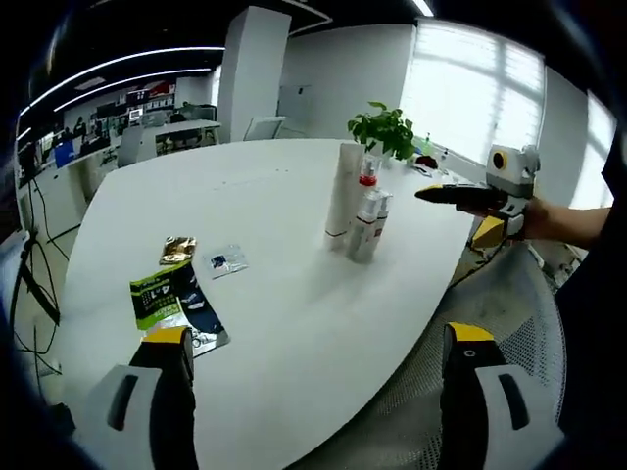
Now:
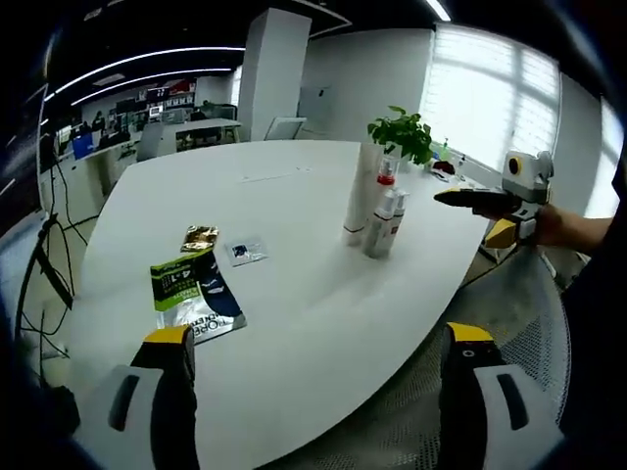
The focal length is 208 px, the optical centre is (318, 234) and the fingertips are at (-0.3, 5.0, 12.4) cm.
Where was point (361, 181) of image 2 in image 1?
[342, 182]
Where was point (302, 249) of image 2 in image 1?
[282, 256]
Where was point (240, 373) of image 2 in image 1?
[228, 391]
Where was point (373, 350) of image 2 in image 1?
[362, 359]
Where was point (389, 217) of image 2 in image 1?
[372, 220]
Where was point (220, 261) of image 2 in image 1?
[199, 274]
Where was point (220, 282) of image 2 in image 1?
[200, 297]
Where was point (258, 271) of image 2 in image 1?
[238, 283]
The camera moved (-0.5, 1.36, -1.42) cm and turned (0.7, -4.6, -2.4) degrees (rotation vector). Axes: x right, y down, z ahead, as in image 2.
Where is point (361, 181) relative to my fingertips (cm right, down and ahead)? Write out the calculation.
In image 1: (342, 182)
Lens distortion: small
With the camera's turn undone = (342, 182) rotated by (-0.7, 4.6, 2.4) degrees = (361, 185)
Parallax in y = 185 − 181 = 4 px, too small to triangulate
Depth ≈ 31.7 cm
Right of the camera ≈ 6.9 cm
Down from the camera ≈ -8.4 cm
From the fingertips = (right, down, depth) − fingertips = (6.9, -8.4, 31.7) − (-0.3, 5.0, 12.4) = (7.2, -13.4, 19.3) cm
Between the fingers? no
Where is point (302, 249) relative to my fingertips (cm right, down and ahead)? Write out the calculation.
In image 1: (282, 256)
Lens distortion: small
With the camera's turn undone = (282, 256) rotated by (-0.7, 4.6, 2.4) degrees = (298, 257)
Parallax in y = 257 − 249 = 8 px, too small to triangulate
Depth ≈ 36.5 cm
Right of the camera = (x − centre x) × depth ÷ focal length = (302 − 318) × 36.5 ÷ 208 = -2.8 cm
Down from the camera = (y − centre y) × depth ÷ focal length = (249 − 234) × 36.5 ÷ 208 = 2.6 cm
From the fingertips = (right, down, depth) − fingertips = (-2.8, 2.6, 36.5) − (-0.3, 5.0, 12.4) = (-2.5, -2.4, 24.1) cm
Between the fingers? no
